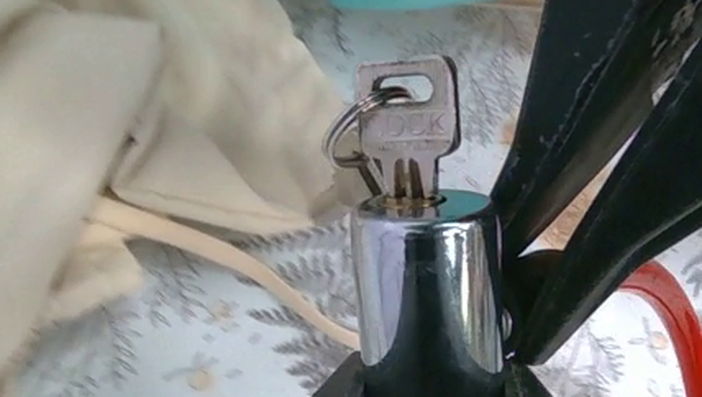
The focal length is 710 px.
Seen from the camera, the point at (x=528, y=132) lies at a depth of 4.3 in.
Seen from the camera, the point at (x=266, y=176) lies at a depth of 13.9 in.
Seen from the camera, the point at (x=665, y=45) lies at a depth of 3.8 in.
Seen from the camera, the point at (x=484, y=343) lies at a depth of 4.5 in.
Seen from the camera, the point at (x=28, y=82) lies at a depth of 11.7 in.
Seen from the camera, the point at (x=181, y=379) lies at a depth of 12.1 in.
